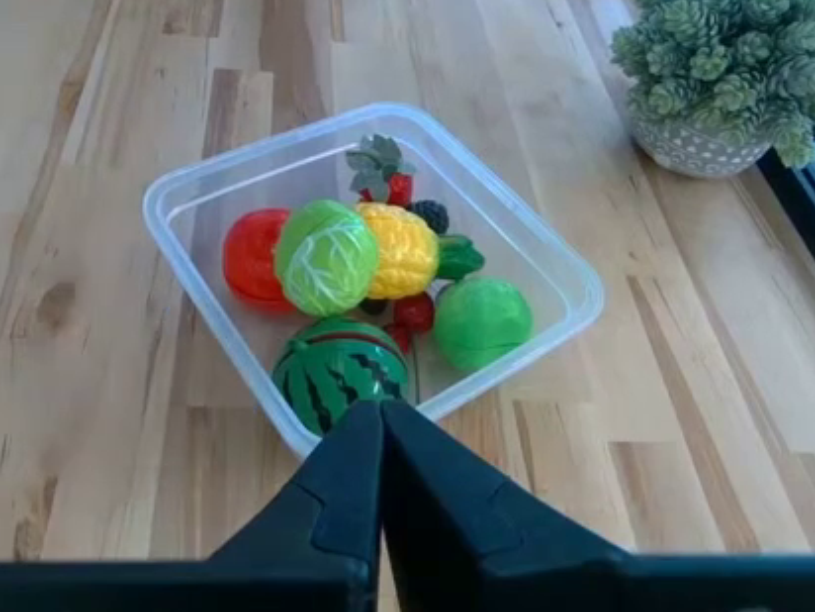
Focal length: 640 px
Question: How wide is the striped green melon ball at (327, 246), for grasping purposes? Reply in plain English.
Answer: For the striped green melon ball at (327, 246), the width is 47 millimeters.

Question: Can you estimate how far the produce at (481, 307) is from the striped green melon ball at (327, 246)? Reply in plain English.
Answer: The distance of the striped green melon ball at (327, 246) from the produce at (481, 307) is about 94 millimeters.

Question: Along the viewing direction, how far away is the produce at (481, 307)? Reply in plain English.
Answer: In this image, the depth of the produce at (481, 307) is roughly 326 millimeters.

